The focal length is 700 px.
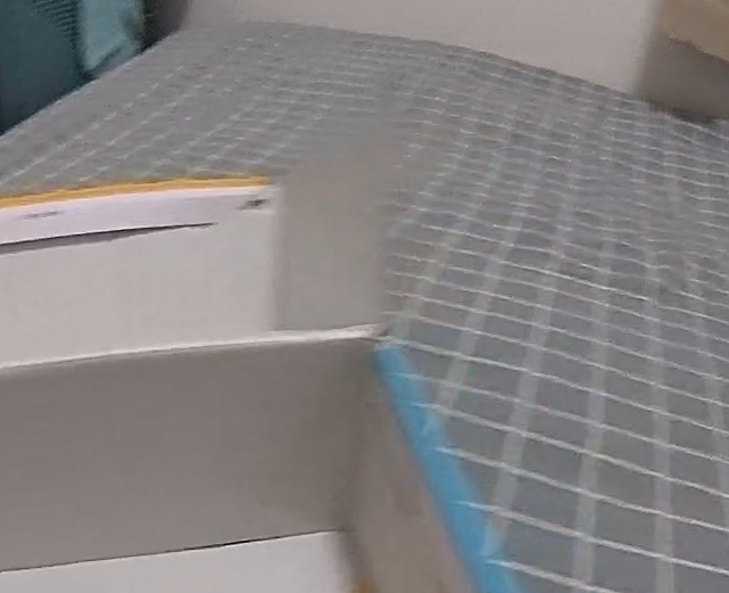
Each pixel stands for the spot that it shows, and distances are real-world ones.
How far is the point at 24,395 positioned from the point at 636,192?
0.809 metres

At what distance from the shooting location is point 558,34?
1131 mm

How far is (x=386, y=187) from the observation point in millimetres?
777

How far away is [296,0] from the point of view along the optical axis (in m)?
1.224

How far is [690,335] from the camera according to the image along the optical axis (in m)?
0.586

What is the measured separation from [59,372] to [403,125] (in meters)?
0.759

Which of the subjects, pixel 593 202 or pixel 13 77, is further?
pixel 13 77

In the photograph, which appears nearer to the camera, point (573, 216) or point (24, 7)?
point (573, 216)

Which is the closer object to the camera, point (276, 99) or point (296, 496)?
point (296, 496)

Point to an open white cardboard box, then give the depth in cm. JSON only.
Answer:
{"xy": [13, 454], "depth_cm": 25.8}

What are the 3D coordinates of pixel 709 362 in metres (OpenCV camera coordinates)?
(0.296, 0.042, 0.550)

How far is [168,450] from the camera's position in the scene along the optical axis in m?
0.281

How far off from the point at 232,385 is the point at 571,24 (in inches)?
42.04

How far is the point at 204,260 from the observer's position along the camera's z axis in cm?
48.9

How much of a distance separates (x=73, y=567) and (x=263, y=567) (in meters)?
0.094

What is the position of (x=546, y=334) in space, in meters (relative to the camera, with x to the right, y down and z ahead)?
(0.145, 0.026, 0.547)

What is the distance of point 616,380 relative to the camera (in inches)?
19.74

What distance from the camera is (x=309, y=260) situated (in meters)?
0.417
